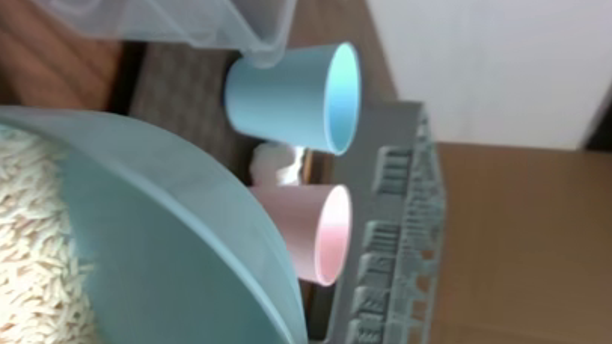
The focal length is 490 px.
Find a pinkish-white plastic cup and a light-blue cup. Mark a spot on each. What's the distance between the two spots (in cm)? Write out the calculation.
Pinkish-white plastic cup: pixel (308, 208), depth: about 34.2 cm
Light-blue cup: pixel (291, 103), depth: about 32.7 cm
Difference in the image plane: about 7.1 cm
Depth difference = 34.2 - 32.7 = 1.5 cm
Total distance = sqrt(difference in the image plane^2 + depth difference^2) = sqrt(7.1^2 + 1.5^2) = 7.3 cm
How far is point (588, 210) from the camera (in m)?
1.017
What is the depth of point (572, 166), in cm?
104.4
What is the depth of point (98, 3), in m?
0.197
